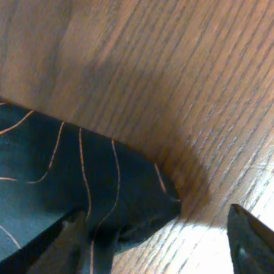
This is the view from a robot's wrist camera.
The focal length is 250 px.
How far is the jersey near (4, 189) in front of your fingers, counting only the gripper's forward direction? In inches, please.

~0.9 in

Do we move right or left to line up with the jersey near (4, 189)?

left

